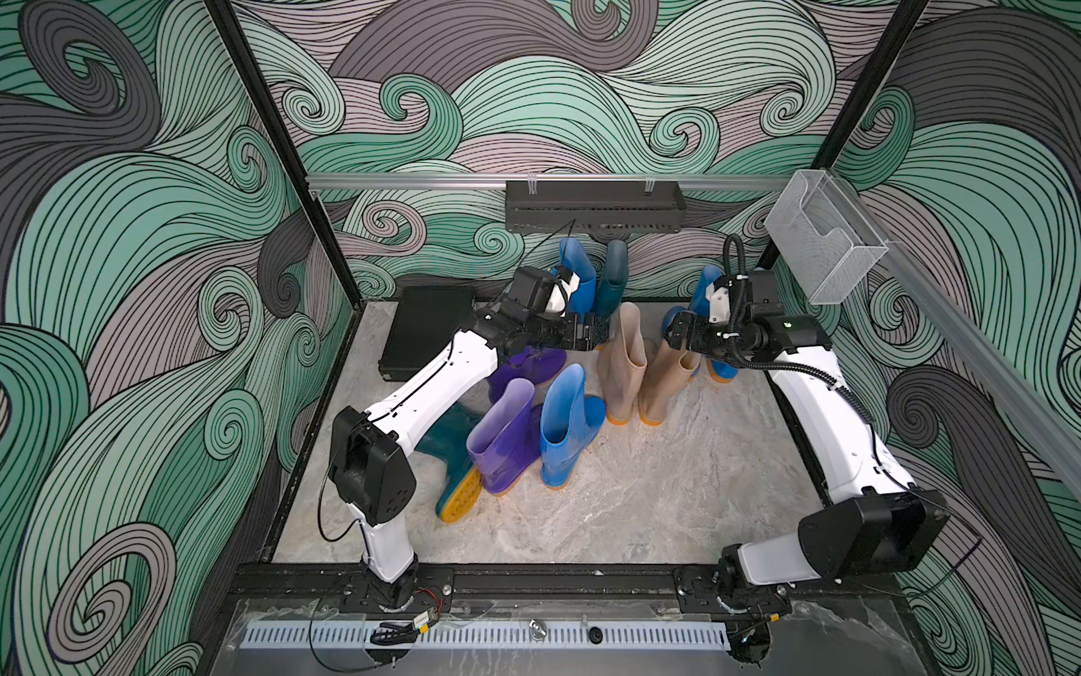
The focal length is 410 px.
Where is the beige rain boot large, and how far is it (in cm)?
(620, 376), 81.5 cm
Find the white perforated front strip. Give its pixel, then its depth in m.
(610, 635), 0.710 m
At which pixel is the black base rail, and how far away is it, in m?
(256, 588), 0.759 m
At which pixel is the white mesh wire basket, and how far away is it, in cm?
(821, 232), 80.4 cm
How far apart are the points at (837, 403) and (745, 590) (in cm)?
36.6
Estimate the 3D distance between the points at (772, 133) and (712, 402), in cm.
62.3
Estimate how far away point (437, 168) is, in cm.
95.1
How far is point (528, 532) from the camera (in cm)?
82.2
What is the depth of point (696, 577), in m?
0.77
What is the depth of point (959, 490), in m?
0.66
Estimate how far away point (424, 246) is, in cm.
114.2
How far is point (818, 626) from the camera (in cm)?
71.5
